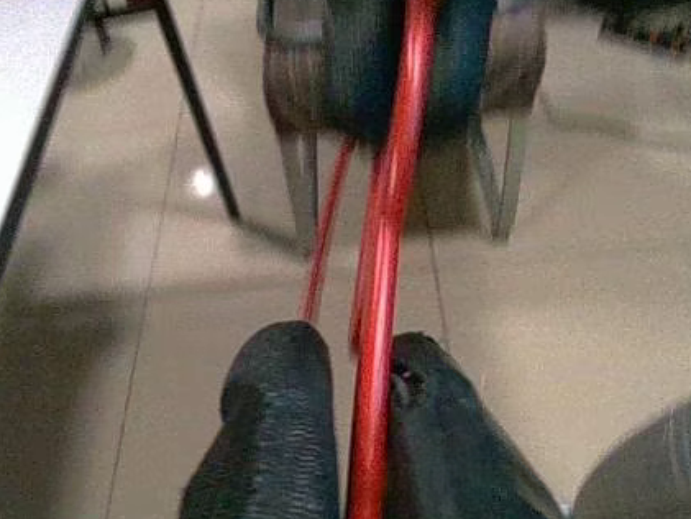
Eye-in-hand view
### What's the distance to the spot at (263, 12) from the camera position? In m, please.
It's roughly 1.047 metres from the lens.

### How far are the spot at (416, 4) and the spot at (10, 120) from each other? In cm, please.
44.0 centimetres or so.

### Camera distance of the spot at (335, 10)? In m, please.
I'd estimate 0.110 metres.

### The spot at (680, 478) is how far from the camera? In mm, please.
Depth: 490 millimetres.

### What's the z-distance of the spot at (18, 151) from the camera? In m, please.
It's about 0.432 metres away.

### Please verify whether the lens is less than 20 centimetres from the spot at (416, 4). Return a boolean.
true

